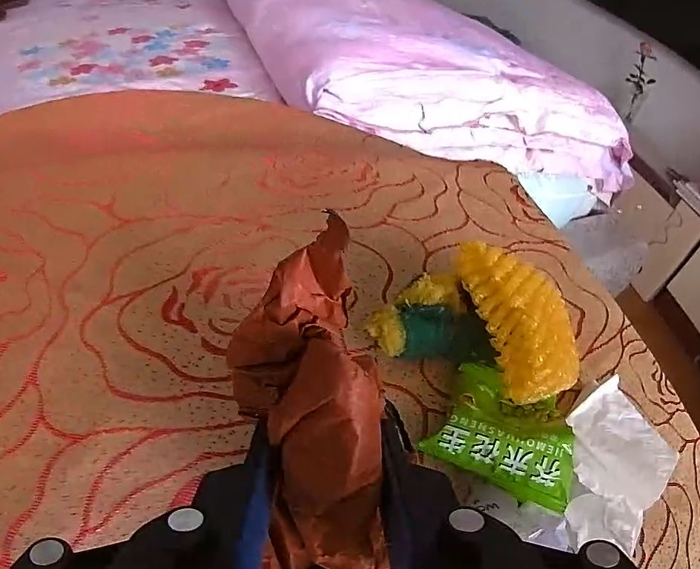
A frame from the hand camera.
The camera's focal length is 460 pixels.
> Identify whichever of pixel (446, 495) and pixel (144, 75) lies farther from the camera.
pixel (144, 75)
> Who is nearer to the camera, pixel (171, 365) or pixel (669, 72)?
pixel (171, 365)
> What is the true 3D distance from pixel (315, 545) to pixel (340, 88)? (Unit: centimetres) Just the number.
56.2
